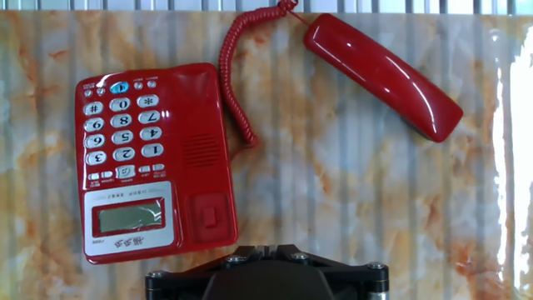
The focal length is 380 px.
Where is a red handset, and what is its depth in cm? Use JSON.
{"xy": [375, 67], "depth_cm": 40.3}
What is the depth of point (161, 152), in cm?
40.7
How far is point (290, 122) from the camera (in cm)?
45.0
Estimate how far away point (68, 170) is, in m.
0.454
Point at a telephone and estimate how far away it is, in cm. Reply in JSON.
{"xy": [158, 207], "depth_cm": 39.6}
